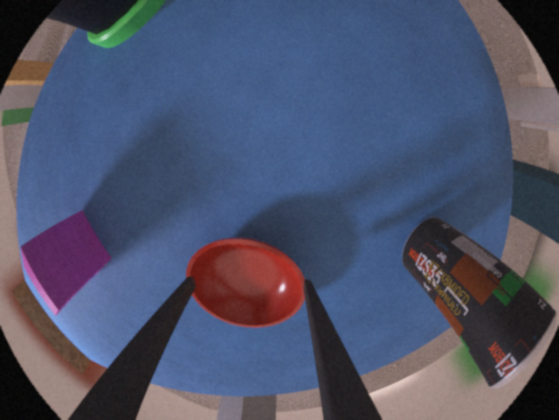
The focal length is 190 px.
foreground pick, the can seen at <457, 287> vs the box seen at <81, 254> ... can
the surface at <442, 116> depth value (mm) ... 94
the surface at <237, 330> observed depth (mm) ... 165
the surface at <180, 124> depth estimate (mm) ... 101
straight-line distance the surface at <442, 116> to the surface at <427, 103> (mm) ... 19
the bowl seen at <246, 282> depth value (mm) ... 136
